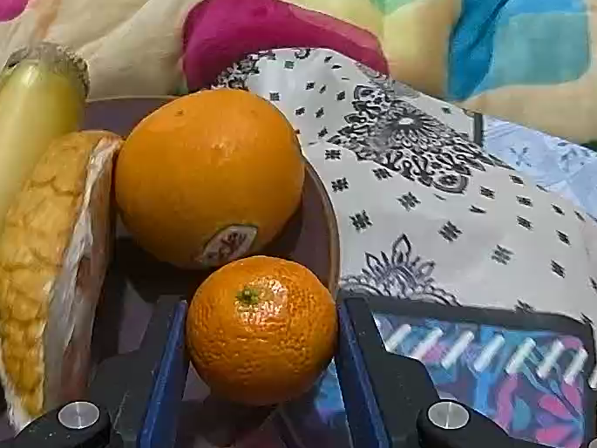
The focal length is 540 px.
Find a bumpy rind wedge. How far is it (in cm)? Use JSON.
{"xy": [50, 268], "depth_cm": 11.4}
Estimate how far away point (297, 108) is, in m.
0.332
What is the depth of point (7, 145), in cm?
15.6
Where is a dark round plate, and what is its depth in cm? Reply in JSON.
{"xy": [330, 230], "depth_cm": 16.8}
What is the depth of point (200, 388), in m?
0.143
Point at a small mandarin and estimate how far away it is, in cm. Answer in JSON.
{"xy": [260, 348], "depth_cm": 10.3}
